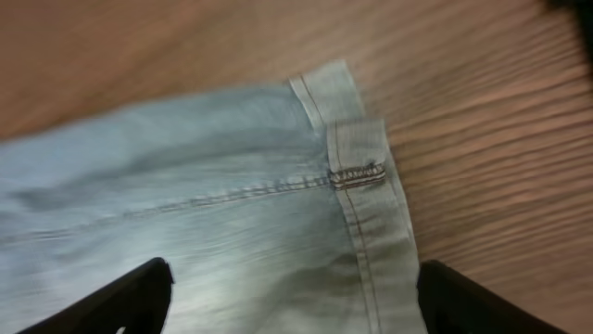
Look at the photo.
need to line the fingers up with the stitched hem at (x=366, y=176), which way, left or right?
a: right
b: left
a
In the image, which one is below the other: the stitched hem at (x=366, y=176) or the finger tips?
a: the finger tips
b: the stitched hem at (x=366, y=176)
a
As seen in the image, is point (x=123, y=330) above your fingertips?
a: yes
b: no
b
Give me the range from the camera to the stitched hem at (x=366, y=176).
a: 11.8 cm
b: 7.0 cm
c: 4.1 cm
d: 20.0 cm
d
